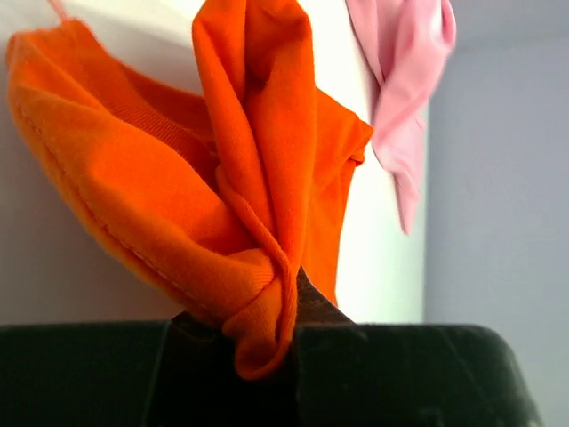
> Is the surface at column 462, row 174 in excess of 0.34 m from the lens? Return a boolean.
true
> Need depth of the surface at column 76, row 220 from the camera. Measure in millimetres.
The surface at column 76, row 220 sits about 127 mm away.
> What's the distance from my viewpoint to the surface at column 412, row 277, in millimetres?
Approximately 634 mm.
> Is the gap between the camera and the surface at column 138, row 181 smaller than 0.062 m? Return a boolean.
false
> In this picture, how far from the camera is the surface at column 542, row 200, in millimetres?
About 637 mm from the camera.
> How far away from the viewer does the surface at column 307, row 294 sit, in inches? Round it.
About 4 in.
